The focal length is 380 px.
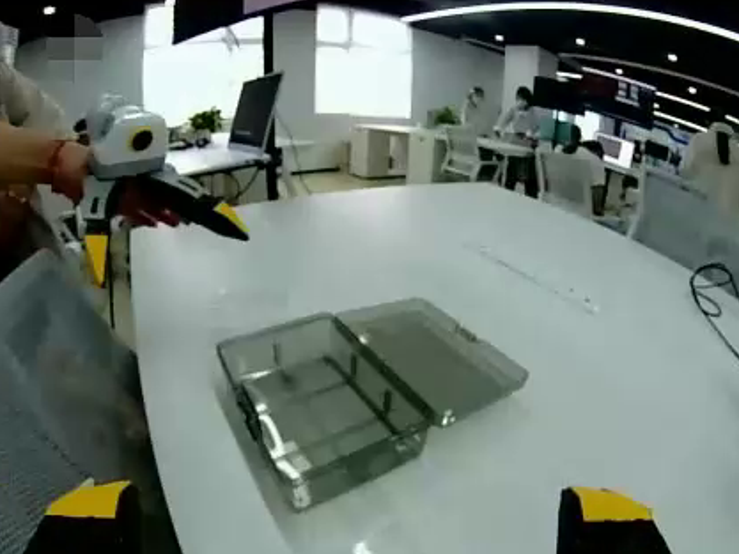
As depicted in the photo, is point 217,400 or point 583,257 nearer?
point 217,400

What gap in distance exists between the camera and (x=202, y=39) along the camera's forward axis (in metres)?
3.736

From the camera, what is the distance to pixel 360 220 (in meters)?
0.789

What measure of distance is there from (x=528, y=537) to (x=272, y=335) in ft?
0.877

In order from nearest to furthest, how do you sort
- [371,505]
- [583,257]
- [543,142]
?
[371,505] < [583,257] < [543,142]

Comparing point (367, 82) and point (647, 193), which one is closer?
point (647, 193)

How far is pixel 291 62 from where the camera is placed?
443.7 centimetres

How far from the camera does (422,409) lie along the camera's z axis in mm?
253

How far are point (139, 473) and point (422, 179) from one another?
13.191 feet

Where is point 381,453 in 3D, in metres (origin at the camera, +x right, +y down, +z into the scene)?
(0.009, 0.114, 0.223)

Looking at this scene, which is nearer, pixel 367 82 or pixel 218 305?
pixel 218 305

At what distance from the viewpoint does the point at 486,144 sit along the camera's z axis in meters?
3.391

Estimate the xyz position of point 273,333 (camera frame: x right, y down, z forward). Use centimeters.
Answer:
(-8.5, 5.0, 32.5)

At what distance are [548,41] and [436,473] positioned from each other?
6.356 meters

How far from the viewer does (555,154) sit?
1.996 metres

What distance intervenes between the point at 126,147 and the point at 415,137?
159.14 inches

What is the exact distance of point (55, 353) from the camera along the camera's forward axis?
9.11 inches

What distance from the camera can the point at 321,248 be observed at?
24.82 inches

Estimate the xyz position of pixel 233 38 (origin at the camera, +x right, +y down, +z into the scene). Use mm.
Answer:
(-1661, -3135, 3879)

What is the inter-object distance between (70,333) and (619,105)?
9.817ft

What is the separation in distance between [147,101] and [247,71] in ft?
4.288

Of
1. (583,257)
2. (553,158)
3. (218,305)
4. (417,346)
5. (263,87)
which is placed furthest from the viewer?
(553,158)

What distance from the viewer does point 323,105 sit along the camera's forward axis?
487.0 cm
